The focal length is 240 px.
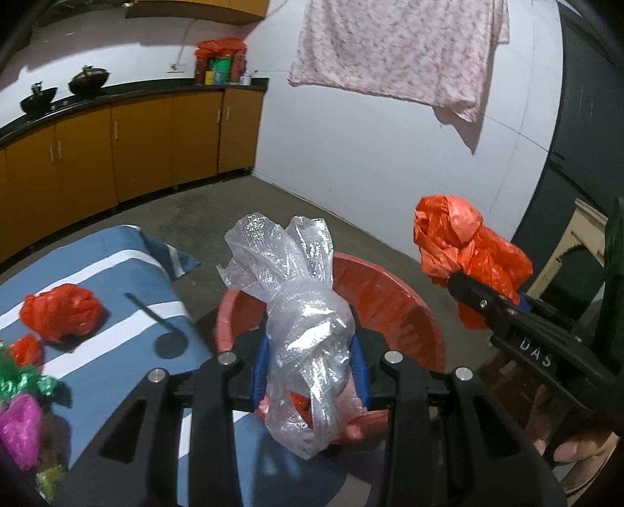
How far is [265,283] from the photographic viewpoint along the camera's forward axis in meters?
0.134

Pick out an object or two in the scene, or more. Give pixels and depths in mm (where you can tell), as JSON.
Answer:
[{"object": "blue-and-white striped cloth", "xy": [117, 312], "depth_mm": 196}, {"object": "red basin", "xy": [394, 296], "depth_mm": 352}, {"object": "orange plastic wad", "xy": [62, 312]}]

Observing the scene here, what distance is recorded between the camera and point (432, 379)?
2.70 inches

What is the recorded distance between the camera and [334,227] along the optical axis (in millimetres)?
1474

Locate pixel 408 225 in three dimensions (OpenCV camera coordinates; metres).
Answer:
(0.560, -0.169, 1.293)

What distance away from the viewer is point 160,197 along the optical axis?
4.661 feet

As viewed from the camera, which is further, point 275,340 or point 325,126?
point 325,126

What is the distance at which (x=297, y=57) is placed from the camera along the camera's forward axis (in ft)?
3.992

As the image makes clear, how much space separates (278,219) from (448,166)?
1020 millimetres

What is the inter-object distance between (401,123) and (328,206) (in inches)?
29.14

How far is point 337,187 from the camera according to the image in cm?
150.6

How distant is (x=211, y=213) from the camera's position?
4.509ft

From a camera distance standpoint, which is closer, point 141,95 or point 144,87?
point 141,95

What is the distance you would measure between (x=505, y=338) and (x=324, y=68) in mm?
1618

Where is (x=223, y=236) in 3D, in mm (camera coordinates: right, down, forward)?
(-462, -95, 1201)

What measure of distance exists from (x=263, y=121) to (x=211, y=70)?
26.80 inches

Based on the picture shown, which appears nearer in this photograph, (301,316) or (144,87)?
(301,316)

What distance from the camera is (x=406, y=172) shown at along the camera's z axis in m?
1.172
